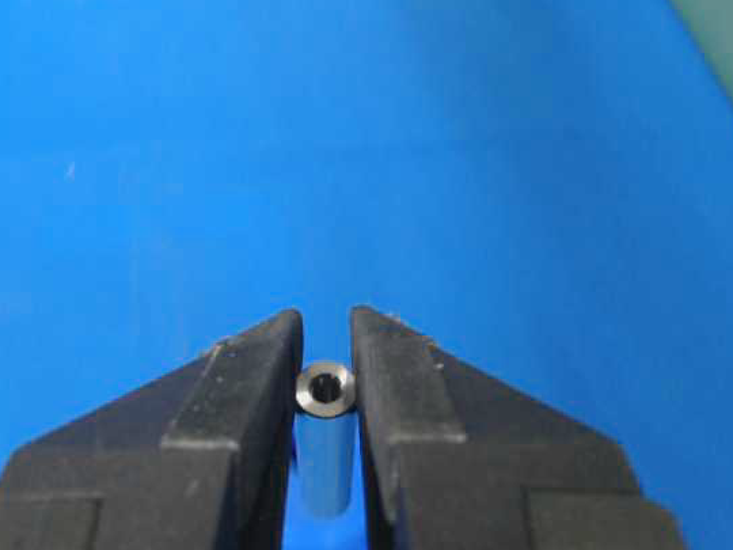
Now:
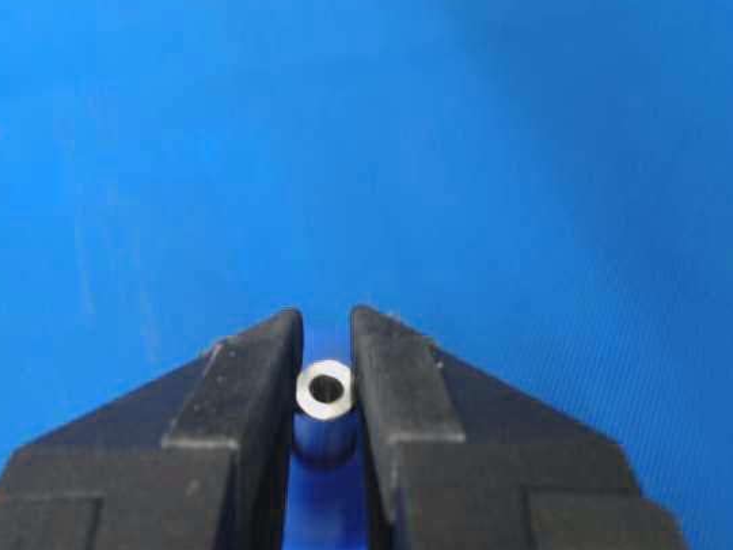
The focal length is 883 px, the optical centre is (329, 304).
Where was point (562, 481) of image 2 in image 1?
on the gripper
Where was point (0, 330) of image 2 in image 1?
[72, 348]
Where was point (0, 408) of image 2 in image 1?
[68, 407]
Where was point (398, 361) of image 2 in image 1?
on the gripper
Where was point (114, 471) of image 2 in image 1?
on the gripper
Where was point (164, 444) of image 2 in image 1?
on the gripper
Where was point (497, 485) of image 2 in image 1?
on the gripper
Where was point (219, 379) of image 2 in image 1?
on the gripper
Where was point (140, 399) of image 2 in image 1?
on the gripper
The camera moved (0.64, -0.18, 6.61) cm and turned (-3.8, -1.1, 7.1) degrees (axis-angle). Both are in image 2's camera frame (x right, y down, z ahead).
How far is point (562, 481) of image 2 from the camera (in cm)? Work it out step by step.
In image 1: it moves with the camera, so can't triangulate
Depth ≈ 8.5 cm
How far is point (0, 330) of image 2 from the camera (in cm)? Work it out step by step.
In image 1: (72, 348)
Lens distortion: small
With the camera's turn undone = (72, 348) rotated by (3.8, 1.1, -7.1) degrees = (95, 320)
Shift in x = 95 - 0 = 95 px
Pixels from centre = 95 - 329 = -234 px
Depth = (focal length · move right - pixels from centre · move ahead) / shift = (883 · 0.64 - (-234) · 6.61) / 95 = (565.12 - (-1546.74)) / 95 = 2111.86 / 95 = 22.2 cm
